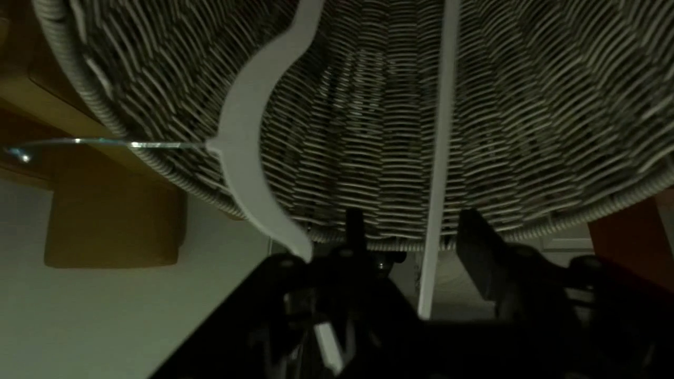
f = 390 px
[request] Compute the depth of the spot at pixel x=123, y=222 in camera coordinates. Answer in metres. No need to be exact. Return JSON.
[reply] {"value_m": 1.3}
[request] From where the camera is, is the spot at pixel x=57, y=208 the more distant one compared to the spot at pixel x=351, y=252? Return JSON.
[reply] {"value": true}
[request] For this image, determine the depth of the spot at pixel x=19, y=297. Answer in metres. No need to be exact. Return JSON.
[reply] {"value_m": 1.5}
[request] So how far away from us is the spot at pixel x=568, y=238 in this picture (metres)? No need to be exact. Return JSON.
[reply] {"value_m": 1.3}
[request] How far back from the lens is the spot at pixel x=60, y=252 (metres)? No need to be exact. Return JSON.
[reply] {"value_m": 1.4}
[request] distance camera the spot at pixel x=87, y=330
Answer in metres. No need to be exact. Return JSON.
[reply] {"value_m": 1.4}
